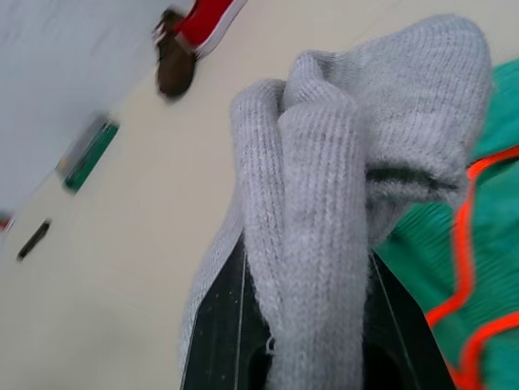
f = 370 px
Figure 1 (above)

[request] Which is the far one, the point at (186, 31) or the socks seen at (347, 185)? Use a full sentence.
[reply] Looking at the point at (186, 31) and the socks seen at (347, 185), the one further back is the point at (186, 31).
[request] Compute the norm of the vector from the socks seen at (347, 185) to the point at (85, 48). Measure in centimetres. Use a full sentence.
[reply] A string stretched from the socks seen at (347, 185) to the point at (85, 48) would measure 78 cm.
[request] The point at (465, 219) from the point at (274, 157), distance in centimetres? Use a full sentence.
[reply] The distance separating the point at (465, 219) and the point at (274, 157) is roughly 16 cm.
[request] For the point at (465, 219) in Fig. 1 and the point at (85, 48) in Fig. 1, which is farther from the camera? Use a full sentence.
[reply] Depth comparison of the point at (465, 219) in Fig. 1 and the point at (85, 48) in Fig. 1: the farther is the point at (85, 48) in Fig. 1.
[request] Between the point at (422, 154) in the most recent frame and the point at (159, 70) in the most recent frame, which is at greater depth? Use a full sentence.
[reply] As for the point at (422, 154) in the most recent frame and the point at (159, 70) in the most recent frame, the farther away is the point at (159, 70) in the most recent frame.
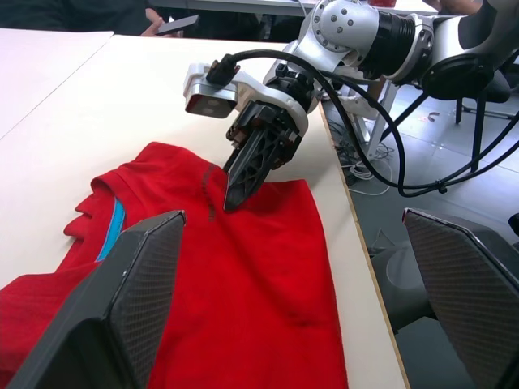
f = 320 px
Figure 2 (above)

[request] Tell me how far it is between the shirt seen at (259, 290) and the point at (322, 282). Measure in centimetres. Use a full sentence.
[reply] The 3D distance between the shirt seen at (259, 290) and the point at (322, 282) comes to 5 cm.
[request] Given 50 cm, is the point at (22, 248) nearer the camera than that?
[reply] yes
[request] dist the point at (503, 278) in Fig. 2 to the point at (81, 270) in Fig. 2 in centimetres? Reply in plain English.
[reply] Straight-line distance, the point at (503, 278) in Fig. 2 to the point at (81, 270) in Fig. 2: 22 cm.
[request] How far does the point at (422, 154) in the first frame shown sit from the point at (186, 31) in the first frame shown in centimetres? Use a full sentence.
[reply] Going straight from the point at (186, 31) in the first frame shown to the point at (422, 154) in the first frame shown covers 58 cm.
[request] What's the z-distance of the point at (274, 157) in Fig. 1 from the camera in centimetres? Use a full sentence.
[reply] Looking through the camera, the point at (274, 157) in Fig. 1 is about 7 cm away.
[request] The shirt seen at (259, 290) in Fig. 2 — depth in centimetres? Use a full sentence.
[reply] The distance between the lens and the shirt seen at (259, 290) in Fig. 2 is 23 cm.
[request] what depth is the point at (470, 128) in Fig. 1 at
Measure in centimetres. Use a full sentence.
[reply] The point at (470, 128) in Fig. 1 appears at a camera distance of 7 cm.
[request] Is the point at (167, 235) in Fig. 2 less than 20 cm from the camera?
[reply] yes
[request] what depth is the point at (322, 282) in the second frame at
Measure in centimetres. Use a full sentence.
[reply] The point at (322, 282) in the second frame is at a depth of 23 cm.
